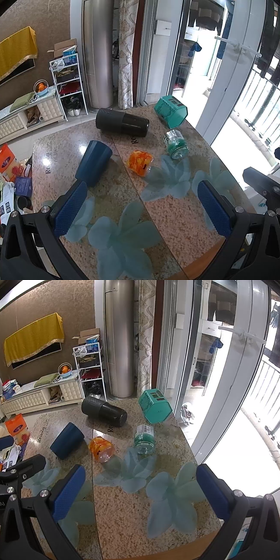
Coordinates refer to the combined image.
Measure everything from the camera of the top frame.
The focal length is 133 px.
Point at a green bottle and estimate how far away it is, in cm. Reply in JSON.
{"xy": [175, 143], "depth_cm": 38.5}
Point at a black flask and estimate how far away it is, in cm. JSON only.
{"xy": [122, 125], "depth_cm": 41.3}
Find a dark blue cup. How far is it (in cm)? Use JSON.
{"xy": [94, 165], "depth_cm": 32.0}
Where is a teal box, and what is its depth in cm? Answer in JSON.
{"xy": [170, 111], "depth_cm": 44.3}
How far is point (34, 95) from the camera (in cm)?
115.7
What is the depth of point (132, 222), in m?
0.287
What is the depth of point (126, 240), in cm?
25.7
